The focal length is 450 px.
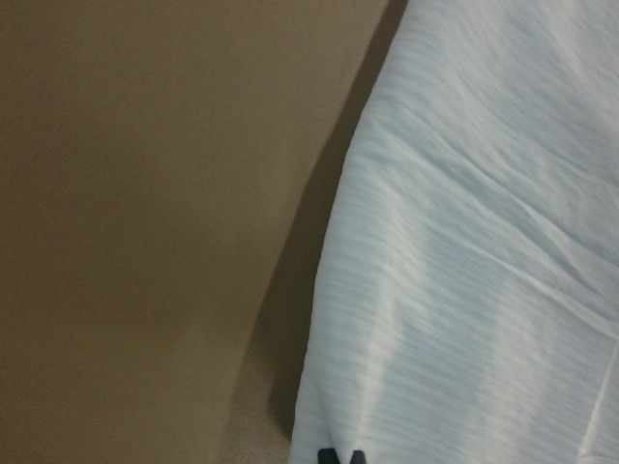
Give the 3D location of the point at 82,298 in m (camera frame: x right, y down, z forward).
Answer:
(-0.079, 0.022, 0.156)

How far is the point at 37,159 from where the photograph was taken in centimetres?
14.9

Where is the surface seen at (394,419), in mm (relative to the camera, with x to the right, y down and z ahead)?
(35, 77, 188)

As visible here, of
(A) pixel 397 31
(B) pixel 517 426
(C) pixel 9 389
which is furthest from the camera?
(B) pixel 517 426

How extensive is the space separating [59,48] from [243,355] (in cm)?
12.5

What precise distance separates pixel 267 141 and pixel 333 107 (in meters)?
0.03

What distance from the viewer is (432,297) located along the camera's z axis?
191 millimetres

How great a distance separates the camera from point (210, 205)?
0.547 ft

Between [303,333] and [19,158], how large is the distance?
0.12 metres

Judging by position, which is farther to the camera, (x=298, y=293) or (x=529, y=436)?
(x=529, y=436)

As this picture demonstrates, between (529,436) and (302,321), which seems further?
(529,436)

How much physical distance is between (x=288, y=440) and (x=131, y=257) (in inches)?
3.73

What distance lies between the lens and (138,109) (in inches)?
6.22

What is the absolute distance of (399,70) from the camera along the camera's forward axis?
18.4 cm

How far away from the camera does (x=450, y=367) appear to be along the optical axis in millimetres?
196

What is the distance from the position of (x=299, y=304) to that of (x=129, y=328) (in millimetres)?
63

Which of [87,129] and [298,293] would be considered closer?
[87,129]

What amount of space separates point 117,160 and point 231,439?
11.2 cm

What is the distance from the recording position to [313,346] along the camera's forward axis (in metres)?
0.17

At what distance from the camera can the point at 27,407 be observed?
5.99 inches

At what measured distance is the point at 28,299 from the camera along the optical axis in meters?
0.15

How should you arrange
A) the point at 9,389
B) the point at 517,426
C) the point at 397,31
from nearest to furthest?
the point at 9,389 < the point at 397,31 < the point at 517,426

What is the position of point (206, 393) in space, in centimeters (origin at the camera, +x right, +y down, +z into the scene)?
(-3.9, 6.0, 17.0)
